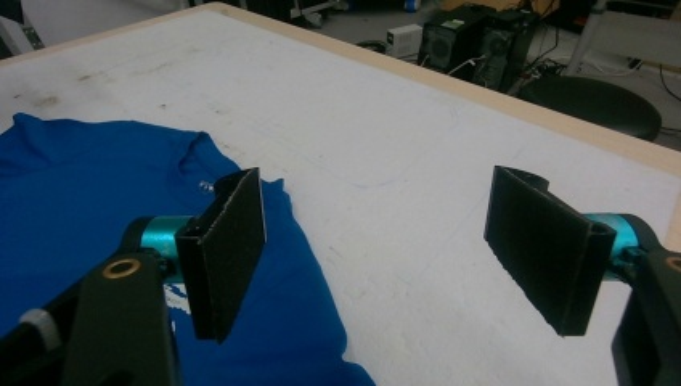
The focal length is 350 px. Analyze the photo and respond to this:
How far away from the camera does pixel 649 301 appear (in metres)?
0.059

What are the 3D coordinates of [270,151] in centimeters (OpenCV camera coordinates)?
(-7.0, -4.1, 35.3)

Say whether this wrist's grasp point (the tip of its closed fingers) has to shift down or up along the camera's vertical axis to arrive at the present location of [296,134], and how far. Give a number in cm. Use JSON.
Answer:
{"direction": "up", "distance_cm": 6.9}

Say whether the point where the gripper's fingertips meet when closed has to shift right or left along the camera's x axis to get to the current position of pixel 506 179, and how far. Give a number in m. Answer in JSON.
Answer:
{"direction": "right", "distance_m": 0.036}

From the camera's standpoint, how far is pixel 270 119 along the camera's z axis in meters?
0.397

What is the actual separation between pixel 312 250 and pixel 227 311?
7.25 inches

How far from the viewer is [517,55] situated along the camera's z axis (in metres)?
1.663

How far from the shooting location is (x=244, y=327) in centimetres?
21.5

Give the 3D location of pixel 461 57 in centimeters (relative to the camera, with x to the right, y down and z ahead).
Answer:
(56.7, -62.9, 161.8)

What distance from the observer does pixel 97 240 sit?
27.2 cm

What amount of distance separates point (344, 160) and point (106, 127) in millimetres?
274

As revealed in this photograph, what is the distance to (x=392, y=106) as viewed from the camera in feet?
1.338

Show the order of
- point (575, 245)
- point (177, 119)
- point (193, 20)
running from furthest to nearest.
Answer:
point (193, 20) > point (177, 119) > point (575, 245)

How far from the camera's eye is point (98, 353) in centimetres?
4.8

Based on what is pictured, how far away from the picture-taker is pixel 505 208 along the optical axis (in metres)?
0.095

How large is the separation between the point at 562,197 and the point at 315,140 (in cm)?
23.3

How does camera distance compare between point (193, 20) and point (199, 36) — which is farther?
point (193, 20)

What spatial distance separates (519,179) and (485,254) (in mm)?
183

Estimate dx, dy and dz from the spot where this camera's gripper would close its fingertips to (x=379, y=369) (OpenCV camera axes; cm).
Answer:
(1.4, 9.5, 8.8)

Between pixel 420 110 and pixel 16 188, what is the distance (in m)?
0.404

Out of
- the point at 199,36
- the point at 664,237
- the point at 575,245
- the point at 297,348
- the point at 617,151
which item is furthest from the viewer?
the point at 199,36

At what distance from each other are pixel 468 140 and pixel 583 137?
4.70 inches

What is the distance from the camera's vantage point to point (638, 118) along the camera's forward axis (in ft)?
2.590

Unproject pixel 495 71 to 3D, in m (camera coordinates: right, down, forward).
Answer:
(0.742, -0.576, 1.658)

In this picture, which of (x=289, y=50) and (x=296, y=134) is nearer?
(x=296, y=134)

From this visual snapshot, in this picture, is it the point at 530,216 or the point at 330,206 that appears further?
the point at 330,206

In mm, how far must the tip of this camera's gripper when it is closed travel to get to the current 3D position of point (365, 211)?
178
